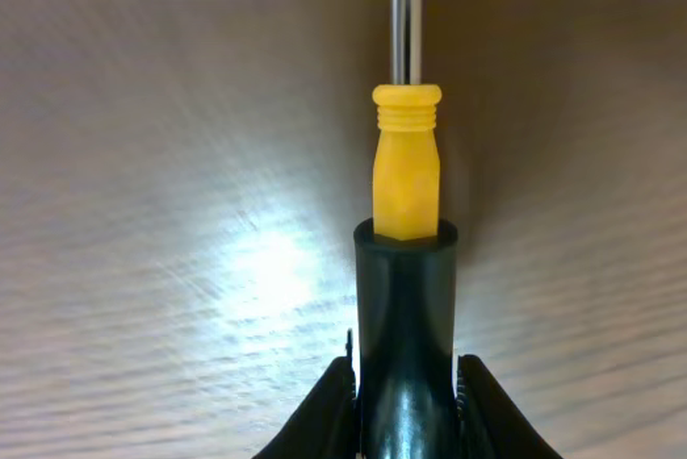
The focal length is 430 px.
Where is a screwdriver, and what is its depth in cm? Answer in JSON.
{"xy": [407, 165], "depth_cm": 7.9}
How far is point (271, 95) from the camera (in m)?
0.095
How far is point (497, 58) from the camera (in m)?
0.092
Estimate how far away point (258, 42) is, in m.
0.090
